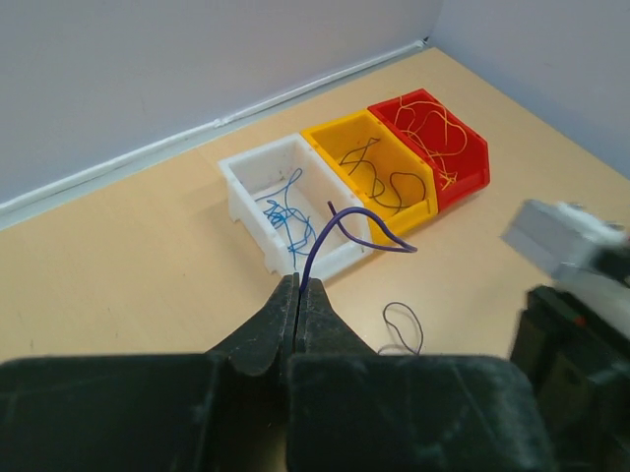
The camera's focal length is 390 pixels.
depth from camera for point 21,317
~40.4 centimetres

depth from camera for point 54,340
~39.6 centimetres

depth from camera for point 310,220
~52.8 centimetres

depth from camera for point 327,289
~47.8 centimetres

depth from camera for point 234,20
~51.3 centimetres

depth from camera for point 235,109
~63.5 centimetres

